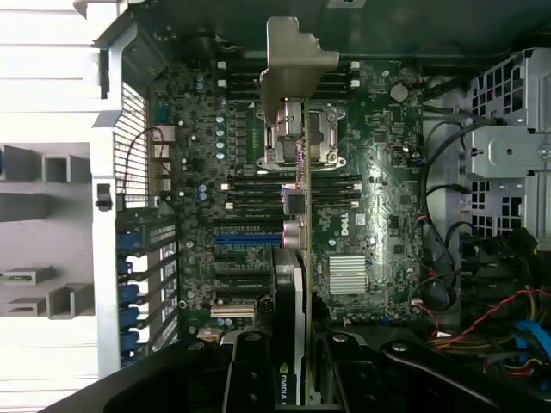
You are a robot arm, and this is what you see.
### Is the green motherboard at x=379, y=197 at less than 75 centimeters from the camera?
yes

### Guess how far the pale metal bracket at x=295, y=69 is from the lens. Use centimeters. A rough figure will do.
12 centimeters

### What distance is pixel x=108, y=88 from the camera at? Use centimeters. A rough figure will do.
25 centimeters

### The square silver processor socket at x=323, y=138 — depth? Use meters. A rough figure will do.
0.39 meters

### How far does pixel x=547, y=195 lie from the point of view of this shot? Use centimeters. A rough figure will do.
32 centimeters

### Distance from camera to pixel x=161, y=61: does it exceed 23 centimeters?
yes

